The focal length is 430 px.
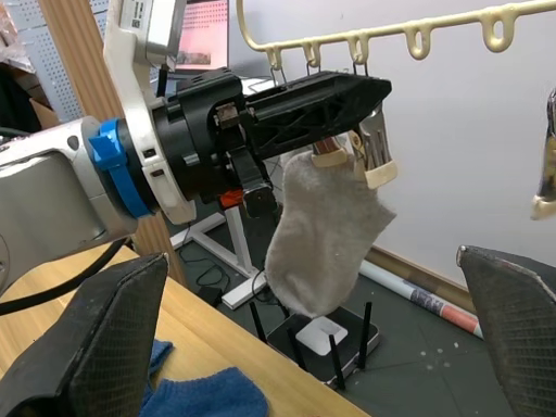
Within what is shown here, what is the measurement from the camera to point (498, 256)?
9.1cm

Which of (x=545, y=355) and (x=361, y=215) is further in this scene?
(x=361, y=215)

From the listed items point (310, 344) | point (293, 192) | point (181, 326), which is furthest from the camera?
point (310, 344)

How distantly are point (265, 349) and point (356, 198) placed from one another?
0.18 metres

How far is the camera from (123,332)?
7.5 cm

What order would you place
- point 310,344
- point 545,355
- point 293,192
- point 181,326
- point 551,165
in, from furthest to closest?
1. point 310,344
2. point 181,326
3. point 293,192
4. point 551,165
5. point 545,355

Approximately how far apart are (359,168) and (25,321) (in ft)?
1.34

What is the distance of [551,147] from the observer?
5.98 inches

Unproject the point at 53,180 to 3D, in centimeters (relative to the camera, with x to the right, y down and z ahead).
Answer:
(-9.8, -1.2, 18.3)

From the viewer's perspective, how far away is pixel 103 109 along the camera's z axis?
479 mm

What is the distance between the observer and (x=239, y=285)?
1.38 meters

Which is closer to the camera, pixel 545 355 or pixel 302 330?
pixel 545 355

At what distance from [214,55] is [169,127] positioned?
1187 millimetres

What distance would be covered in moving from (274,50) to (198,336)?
0.26 metres

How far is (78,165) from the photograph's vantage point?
182 millimetres

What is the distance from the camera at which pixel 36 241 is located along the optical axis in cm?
18.6

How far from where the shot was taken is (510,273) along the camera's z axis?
83mm

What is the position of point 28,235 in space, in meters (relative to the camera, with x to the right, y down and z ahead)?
(-0.109, 0.012, 0.183)

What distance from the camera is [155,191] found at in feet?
0.61

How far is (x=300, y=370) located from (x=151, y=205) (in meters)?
0.21

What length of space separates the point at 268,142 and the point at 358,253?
12.7cm

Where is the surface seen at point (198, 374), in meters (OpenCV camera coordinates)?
(-0.067, 0.139, 0.350)

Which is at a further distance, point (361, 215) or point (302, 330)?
point (302, 330)
